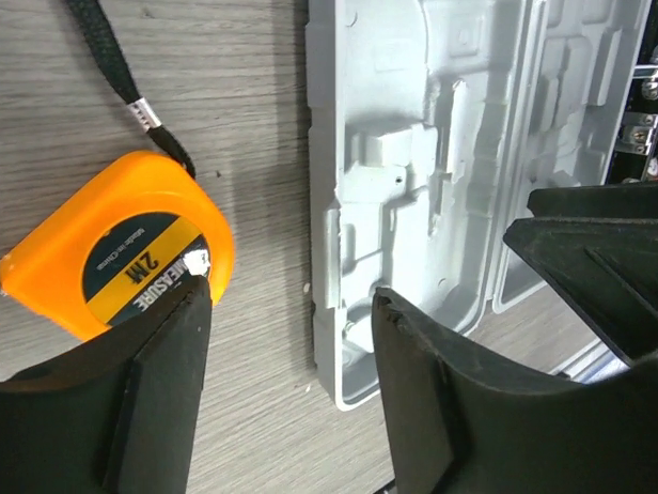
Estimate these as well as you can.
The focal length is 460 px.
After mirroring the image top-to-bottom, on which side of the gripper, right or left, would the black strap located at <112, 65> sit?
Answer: left
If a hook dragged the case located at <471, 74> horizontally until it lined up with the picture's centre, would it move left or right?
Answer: left
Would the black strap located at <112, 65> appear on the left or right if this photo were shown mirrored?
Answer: right
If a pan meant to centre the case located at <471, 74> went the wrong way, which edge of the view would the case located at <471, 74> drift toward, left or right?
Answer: right
